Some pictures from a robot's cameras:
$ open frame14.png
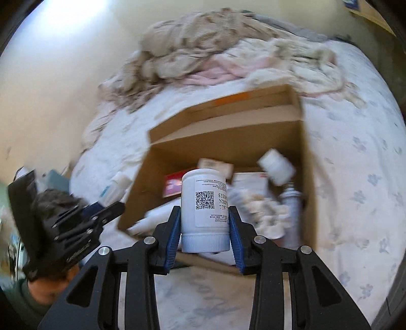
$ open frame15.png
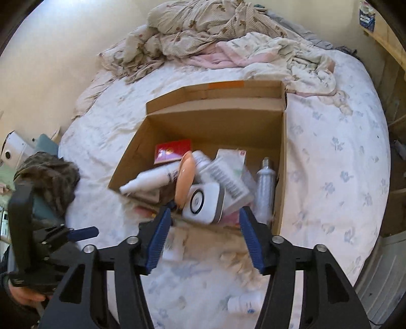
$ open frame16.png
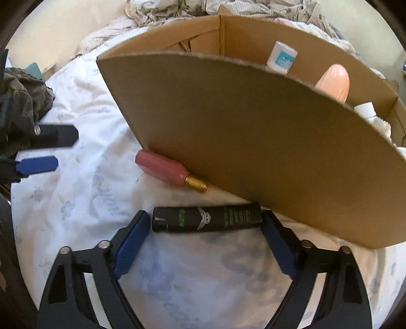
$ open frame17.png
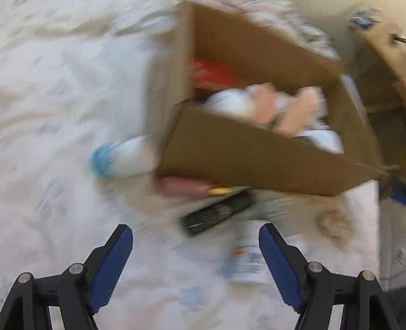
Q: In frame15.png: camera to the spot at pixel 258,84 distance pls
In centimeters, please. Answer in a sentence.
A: The spot at pixel 258,84 is at a depth of 31.3 cm.
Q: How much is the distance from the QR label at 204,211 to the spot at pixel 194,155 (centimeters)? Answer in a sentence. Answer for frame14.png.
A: As the crow flies, the QR label at 204,211 to the spot at pixel 194,155 is 20.7 cm.
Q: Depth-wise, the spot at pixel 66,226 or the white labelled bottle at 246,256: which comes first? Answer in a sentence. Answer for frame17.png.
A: Of the two, the spot at pixel 66,226 and the white labelled bottle at 246,256, the one nearest the camera is the spot at pixel 66,226.
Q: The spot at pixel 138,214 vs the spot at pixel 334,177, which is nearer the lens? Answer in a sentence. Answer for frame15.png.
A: From the camera's viewpoint, the closer of the spot at pixel 138,214 and the spot at pixel 334,177 is the spot at pixel 334,177.
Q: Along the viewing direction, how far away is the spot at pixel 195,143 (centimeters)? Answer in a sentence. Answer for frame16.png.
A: Measured from the camera, the spot at pixel 195,143 is 9.2 cm away.
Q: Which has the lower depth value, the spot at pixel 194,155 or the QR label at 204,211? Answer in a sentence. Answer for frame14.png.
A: Comparing the spot at pixel 194,155 with the QR label at 204,211, the nearer to the camera is the QR label at 204,211.
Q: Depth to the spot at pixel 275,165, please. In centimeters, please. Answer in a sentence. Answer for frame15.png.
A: In camera coordinates, the spot at pixel 275,165 has a depth of 26.7 cm.
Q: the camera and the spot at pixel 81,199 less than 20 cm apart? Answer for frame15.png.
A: No.
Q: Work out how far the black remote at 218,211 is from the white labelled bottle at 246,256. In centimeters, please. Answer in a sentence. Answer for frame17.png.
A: The white labelled bottle at 246,256 lies at a distance from the black remote at 218,211 of about 4.8 cm.
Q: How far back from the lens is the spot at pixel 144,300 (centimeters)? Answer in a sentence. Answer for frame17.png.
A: Relative to the camera, the spot at pixel 144,300 sits at a depth of 12.8 cm.
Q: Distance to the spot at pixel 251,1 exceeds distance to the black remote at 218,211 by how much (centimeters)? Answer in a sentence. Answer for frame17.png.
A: From the camera, the spot at pixel 251,1 is more distant than the black remote at 218,211 by 26.1 cm.
